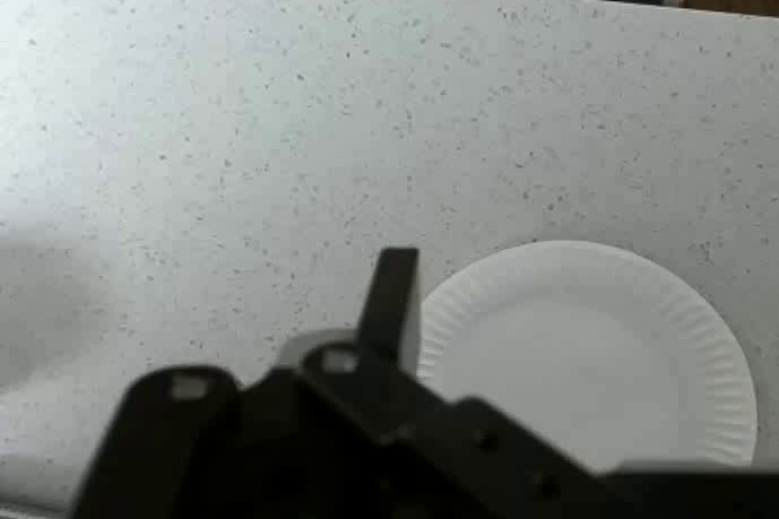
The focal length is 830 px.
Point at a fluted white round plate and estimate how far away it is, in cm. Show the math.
Location: (572, 334)
Opposite edges: (447, 279), (756, 431)
Span in the image = √((756 − 447)² + (431 − 279)²) = 344 px
Actual span ≈ 20.6 cm
Depth = focal length × actual span / span in the image = 830 × 20.6 / 344 = 49.7 cm
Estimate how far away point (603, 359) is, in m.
0.501
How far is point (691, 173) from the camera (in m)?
0.472
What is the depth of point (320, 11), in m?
0.469
